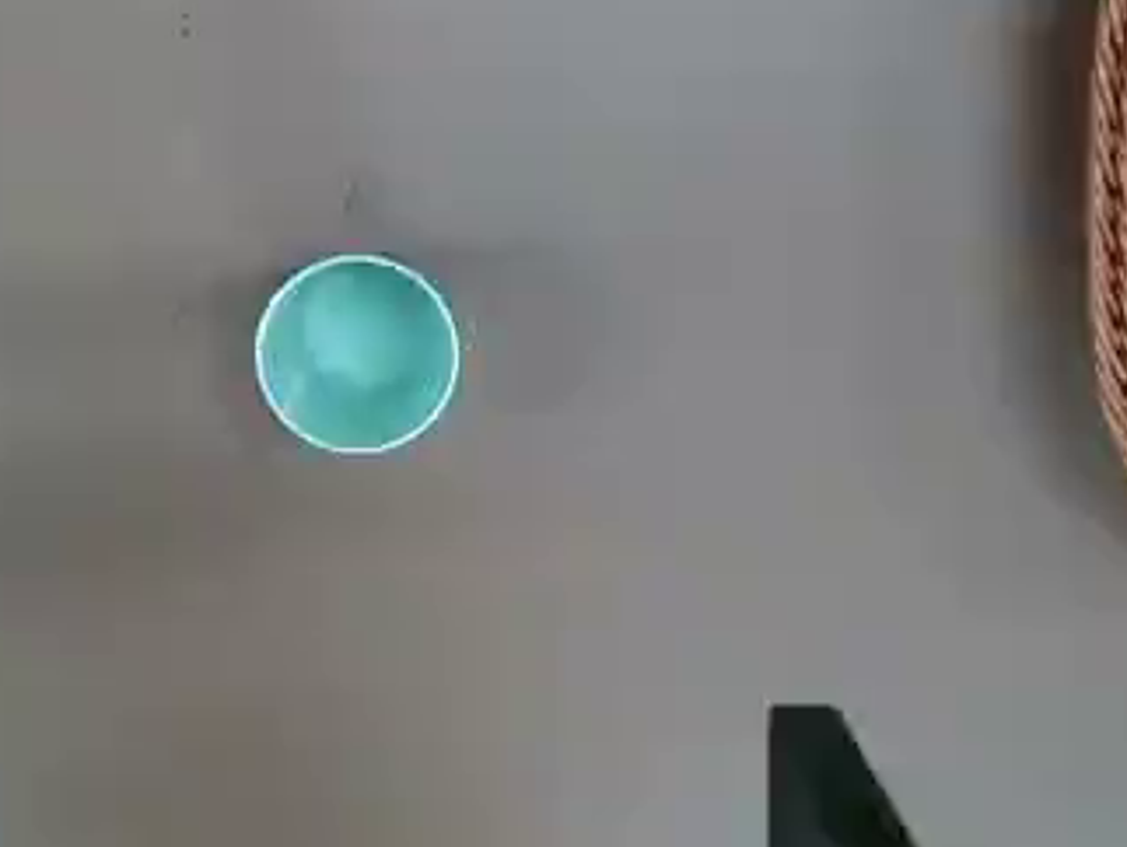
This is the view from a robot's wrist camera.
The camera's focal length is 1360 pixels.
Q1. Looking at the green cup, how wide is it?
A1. 8.5 cm

